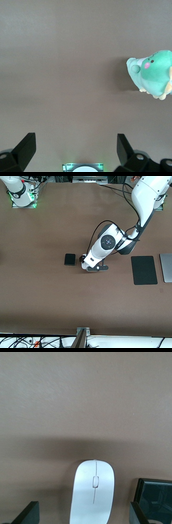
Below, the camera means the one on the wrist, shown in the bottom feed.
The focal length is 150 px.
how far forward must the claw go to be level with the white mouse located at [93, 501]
Looks like 4.4 centimeters.

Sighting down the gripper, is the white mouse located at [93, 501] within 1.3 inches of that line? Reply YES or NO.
YES

